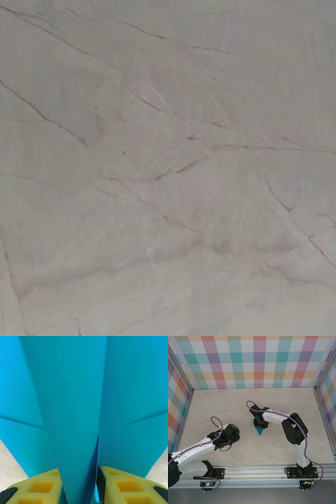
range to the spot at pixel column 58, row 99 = 0.17 metres
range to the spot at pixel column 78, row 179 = 0.18 metres
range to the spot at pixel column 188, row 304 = 0.19 metres
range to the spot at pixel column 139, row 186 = 0.18 metres
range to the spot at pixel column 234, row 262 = 0.20 metres
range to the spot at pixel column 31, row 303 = 0.17 metres
